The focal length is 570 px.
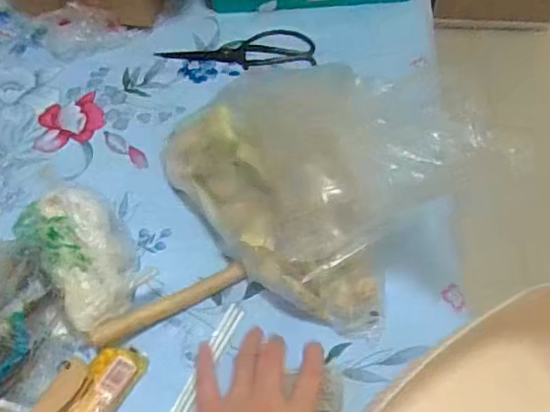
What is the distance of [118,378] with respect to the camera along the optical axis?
49.3 centimetres

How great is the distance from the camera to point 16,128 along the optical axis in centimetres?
67.2

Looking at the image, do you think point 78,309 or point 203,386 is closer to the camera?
point 203,386

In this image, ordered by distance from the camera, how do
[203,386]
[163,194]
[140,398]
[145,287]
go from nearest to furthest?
[203,386], [140,398], [145,287], [163,194]

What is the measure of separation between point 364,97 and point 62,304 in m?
0.357

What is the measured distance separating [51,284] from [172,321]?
0.114m

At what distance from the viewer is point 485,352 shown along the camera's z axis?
46.7 cm

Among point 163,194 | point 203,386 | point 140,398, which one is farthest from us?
point 163,194

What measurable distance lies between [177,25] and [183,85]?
0.092 m

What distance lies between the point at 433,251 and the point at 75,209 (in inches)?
13.77

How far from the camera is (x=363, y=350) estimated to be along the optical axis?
1.742 feet

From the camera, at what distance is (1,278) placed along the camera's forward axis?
50.6cm

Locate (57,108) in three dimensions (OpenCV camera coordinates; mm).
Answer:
(-263, -117, 693)

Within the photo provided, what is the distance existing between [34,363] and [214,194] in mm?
222

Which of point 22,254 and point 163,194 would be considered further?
point 163,194

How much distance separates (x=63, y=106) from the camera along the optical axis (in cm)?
69.3

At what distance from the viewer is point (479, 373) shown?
1.519 ft

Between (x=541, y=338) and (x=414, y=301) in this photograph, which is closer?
(x=541, y=338)

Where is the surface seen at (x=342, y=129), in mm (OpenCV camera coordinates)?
(66, -74, 559)

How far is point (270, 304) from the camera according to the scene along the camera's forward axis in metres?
0.554

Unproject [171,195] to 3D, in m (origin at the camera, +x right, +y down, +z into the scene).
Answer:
(-0.112, -0.011, 0.625)

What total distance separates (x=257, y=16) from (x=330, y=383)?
0.504 meters

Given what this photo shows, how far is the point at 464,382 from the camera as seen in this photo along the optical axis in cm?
46.1
